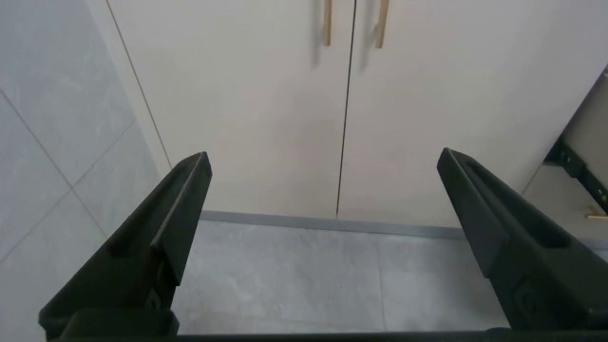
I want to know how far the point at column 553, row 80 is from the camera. Close to 51.9 centimetres.
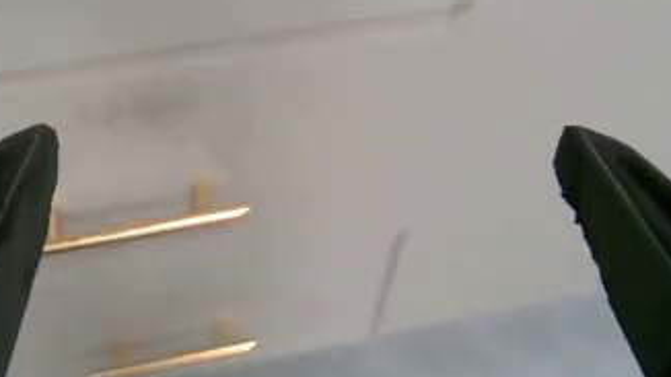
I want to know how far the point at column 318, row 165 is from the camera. Close to 45.9 centimetres.
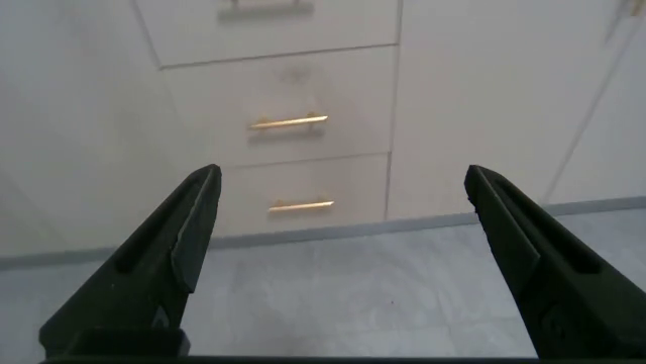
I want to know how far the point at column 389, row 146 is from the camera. Close to 71.7 centimetres.
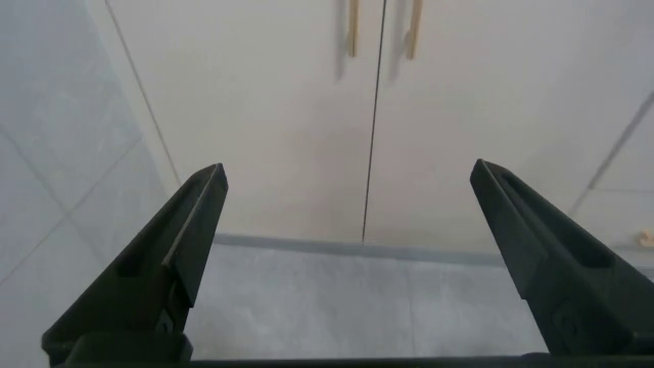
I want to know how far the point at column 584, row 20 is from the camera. Close to 43.7 centimetres.
